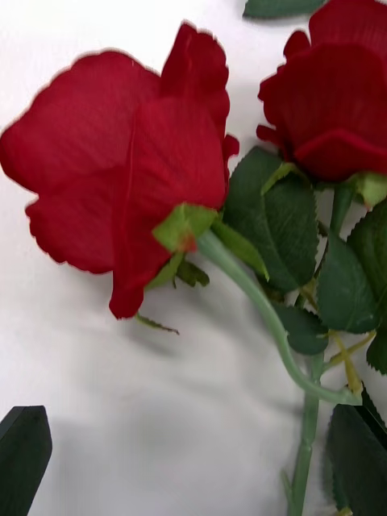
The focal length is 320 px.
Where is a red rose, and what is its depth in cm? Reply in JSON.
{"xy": [105, 153], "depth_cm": 8.6}
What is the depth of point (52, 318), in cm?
13.4
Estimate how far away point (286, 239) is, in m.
0.123
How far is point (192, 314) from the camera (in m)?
0.146
